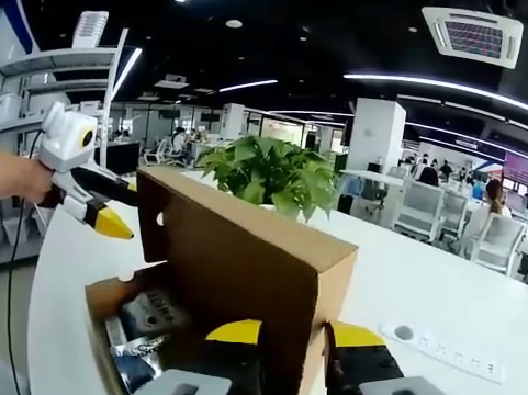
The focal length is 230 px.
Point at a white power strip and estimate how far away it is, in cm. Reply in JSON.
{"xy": [451, 352], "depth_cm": 30.0}
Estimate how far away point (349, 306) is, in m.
0.437
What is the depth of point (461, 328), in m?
0.362
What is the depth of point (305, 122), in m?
5.943
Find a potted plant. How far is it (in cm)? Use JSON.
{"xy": [260, 170], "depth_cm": 55.6}
